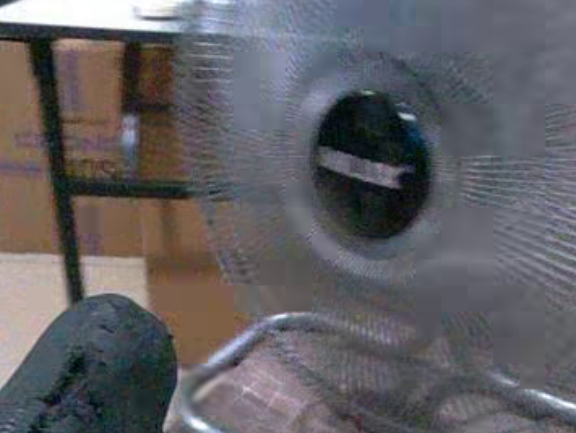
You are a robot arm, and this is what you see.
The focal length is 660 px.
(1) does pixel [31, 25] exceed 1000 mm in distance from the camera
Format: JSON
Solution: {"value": false}
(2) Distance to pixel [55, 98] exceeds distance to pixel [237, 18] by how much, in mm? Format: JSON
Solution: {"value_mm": 414}
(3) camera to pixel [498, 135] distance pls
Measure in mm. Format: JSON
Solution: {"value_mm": 392}
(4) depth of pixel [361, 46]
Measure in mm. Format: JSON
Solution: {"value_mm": 422}
